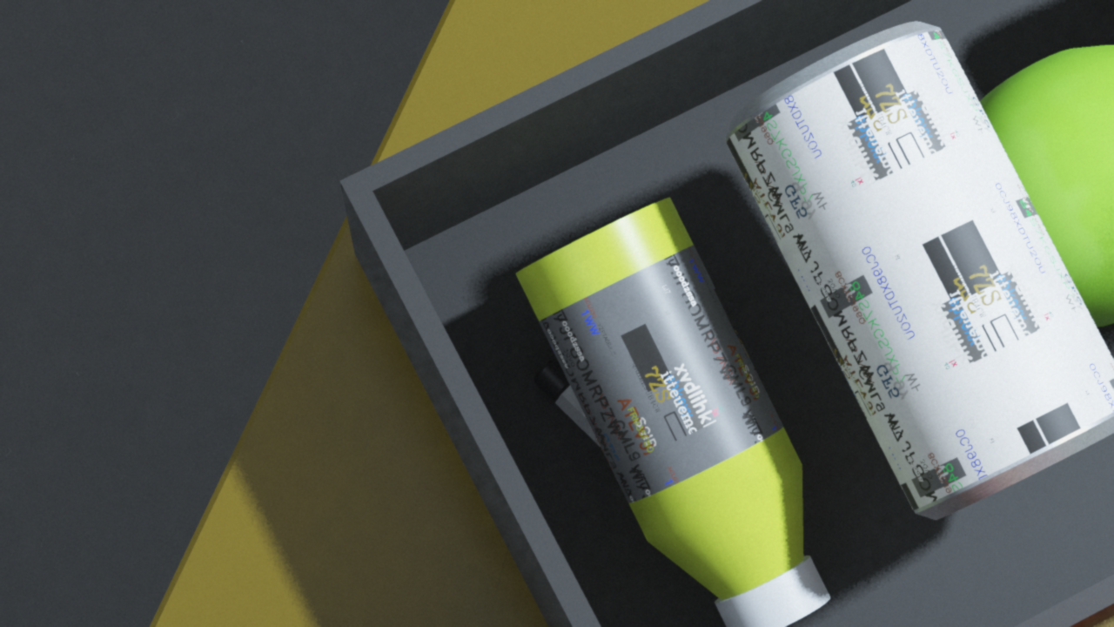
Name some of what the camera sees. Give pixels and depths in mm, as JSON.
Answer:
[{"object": "can", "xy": [926, 267], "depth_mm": 757}]

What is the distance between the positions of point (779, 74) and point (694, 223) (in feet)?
0.178

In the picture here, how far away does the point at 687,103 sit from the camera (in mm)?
876

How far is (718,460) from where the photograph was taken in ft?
2.616

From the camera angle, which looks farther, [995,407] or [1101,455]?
[1101,455]

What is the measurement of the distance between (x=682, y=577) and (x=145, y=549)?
753 millimetres

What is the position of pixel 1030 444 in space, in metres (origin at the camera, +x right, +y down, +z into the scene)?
(0.122, 0.034, 0.751)

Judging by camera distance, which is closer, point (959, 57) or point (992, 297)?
point (992, 297)

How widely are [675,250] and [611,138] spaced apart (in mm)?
75

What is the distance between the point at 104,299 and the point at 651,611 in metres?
0.798

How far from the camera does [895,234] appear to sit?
0.758 m

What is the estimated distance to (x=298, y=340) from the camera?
0.868 m

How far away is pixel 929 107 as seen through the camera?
2.508 feet

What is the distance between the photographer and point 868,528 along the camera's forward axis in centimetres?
85.3

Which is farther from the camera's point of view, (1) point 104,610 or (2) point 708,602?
(1) point 104,610

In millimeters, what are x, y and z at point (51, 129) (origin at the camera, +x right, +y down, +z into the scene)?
(-281, -102, 1613)

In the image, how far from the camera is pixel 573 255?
79.9 cm

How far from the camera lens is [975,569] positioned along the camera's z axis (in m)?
0.851
